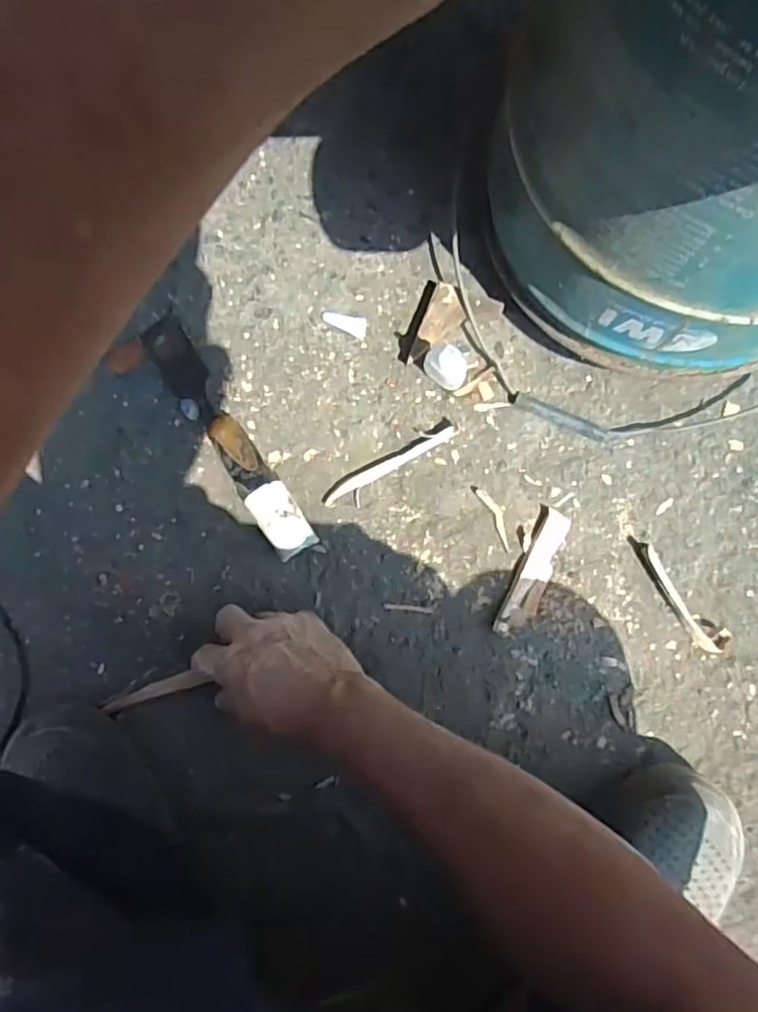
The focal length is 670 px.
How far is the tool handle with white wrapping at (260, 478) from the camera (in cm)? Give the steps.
Edges: (213, 416), (301, 552)
Actual size ≈ 12.7 cm
Apparent size = √((301 - 213)² + (552 - 416)²) = 162 px
Depth = focal length · actual size / apparent size = 670 · 12.7 / 162 = 52.5 cm
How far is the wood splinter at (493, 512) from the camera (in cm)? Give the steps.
Edges: (475, 487), (511, 551)
Actual size ≈ 5.8 cm
Apparent size = √((511 - 475)² + (551 - 487)²) = 73 px
Depth = focal length · actual size / apparent size = 670 · 5.8 / 73 = 53.2 cm
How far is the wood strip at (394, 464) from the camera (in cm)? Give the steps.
Edges: (322, 500), (455, 426)
Actual size ≈ 12.2 cm
Apparent size = √((455 - 322)² + (500 - 426)²) = 152 px
Depth = focal length · actual size / apparent size = 670 · 12.2 / 152 = 53.8 cm
